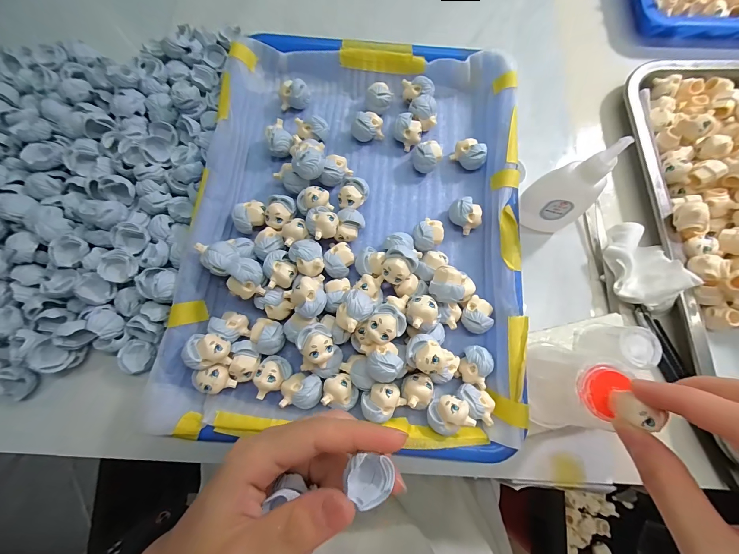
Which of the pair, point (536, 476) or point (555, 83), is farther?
point (555, 83)

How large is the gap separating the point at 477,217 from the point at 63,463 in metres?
0.86

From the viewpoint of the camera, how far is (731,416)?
126mm

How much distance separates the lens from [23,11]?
0.33 metres

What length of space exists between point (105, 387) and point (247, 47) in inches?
12.12

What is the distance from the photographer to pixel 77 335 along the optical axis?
0.21 metres

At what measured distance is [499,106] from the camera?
27.1cm

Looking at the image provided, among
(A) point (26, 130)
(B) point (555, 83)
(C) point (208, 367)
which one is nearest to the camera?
(C) point (208, 367)

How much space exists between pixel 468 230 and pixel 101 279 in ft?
0.94

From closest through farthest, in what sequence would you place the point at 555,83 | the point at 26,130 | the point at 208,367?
the point at 208,367 < the point at 26,130 < the point at 555,83

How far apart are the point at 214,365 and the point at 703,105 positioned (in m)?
0.47

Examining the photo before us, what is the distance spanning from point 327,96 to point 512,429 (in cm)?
31.7

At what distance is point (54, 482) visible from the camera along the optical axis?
594mm

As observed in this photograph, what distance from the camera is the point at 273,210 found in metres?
0.24

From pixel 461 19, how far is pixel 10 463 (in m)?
1.03

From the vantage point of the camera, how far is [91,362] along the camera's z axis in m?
0.24

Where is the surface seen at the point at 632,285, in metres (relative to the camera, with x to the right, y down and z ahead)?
(0.209, 0.007, 0.248)

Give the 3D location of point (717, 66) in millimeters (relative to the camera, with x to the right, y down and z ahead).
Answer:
(324, -196, 290)

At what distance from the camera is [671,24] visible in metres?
0.30

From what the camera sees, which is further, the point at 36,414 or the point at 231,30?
the point at 231,30

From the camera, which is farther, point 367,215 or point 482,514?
point 482,514

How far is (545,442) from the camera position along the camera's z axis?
0.756 feet

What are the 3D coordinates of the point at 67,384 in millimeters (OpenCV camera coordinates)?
(-228, 81, 236)
